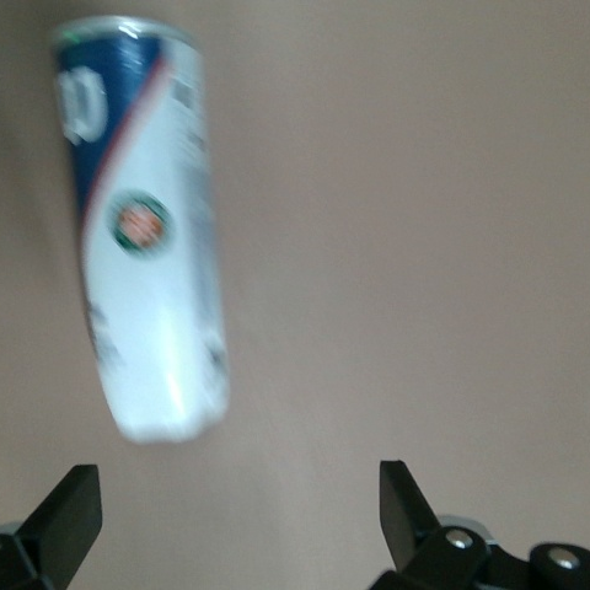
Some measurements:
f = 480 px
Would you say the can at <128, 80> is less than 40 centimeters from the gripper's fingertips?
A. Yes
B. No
A
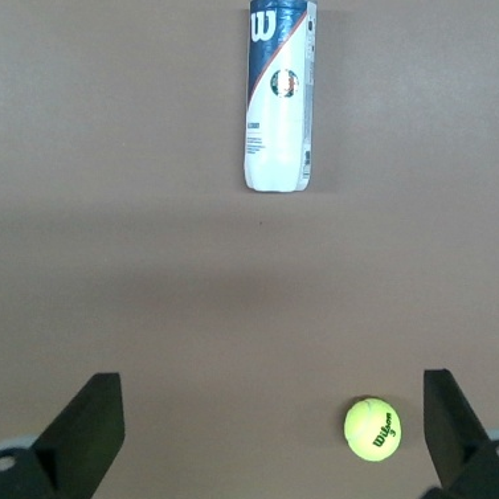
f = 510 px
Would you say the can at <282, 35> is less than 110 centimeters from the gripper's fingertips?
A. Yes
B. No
A
